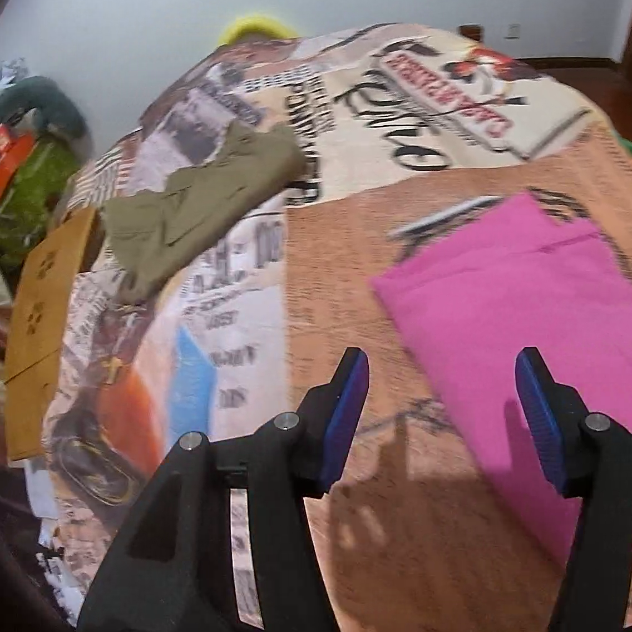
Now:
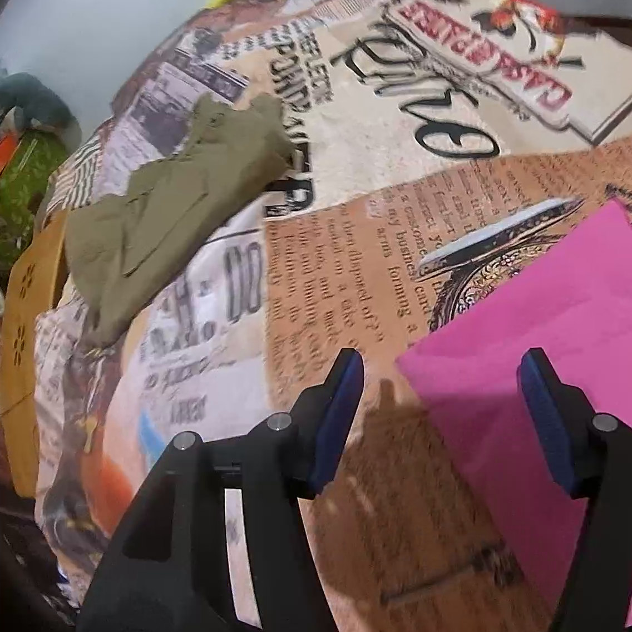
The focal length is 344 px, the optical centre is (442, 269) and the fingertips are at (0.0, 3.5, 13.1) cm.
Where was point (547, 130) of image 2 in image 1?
[490, 152]
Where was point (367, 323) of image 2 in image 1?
[353, 266]
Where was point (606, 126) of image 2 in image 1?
[536, 147]
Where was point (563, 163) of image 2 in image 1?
[498, 173]
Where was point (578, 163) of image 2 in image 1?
[511, 173]
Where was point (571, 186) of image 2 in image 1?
[503, 188]
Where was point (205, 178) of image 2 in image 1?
[238, 180]
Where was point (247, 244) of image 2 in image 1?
[272, 222]
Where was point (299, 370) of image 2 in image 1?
[305, 291]
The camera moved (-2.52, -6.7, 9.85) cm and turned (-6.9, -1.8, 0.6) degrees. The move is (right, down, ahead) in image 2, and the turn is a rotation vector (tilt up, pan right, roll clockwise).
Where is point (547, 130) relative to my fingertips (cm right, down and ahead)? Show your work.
Match in image 1: (490, 152)
Lens distortion: too large to triangulate
Estimated depth ≈ 27.7 cm
Right of the camera ≈ 9.3 cm
Down from the camera ≈ -12.3 cm
Offset = (right, down, depth) − fingertips = (9.3, -12.3, 27.7) − (0.0, 3.5, 13.1) = (9.3, -15.8, 14.6) cm
Is that point where the fingertips would close? no
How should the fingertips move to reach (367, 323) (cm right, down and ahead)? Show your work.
Match in image 1: (353, 266)
Lens distortion: small
With the camera's turn undone = (353, 266) rotated by (6.9, 1.8, -0.6) degrees = (364, 225)
Parallax in y = 225 − 323 = -98 px
Pixels from centre = 225 − 269 = -44 px
Depth = (focal length × move down − pixels from centre × move ahead) ÷ parallax = (344 × (-6.7) − (-44) × 9.85) ÷ (-98) = (-2304.8 − (-433.4)) ÷ (-98) = -1871.4 ÷ (-98) = 19.1 cm
Right of the camera ≈ -4.3 cm
Down from the camera ≈ 3.1 cm
Offset = (right, down, depth) − fingertips = (-4.3, 3.1, 19.1) − (0.0, 3.5, 13.1) = (-4.3, -0.4, 6.0) cm
Is that point where the fingertips would close? no
